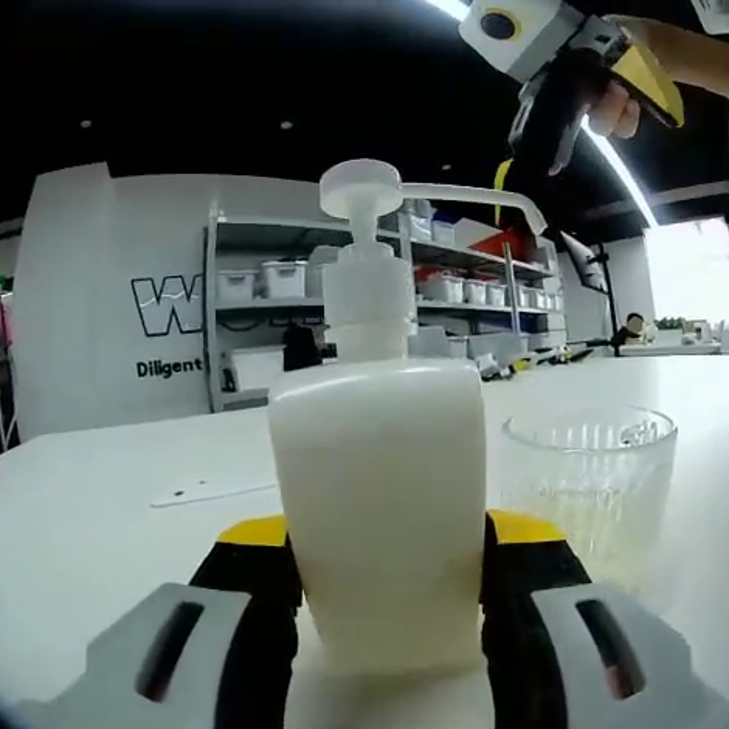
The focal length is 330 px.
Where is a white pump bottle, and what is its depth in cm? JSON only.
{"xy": [377, 430], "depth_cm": 7.9}
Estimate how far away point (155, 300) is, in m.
1.926
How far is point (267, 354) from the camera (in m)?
2.053
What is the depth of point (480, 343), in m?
2.832
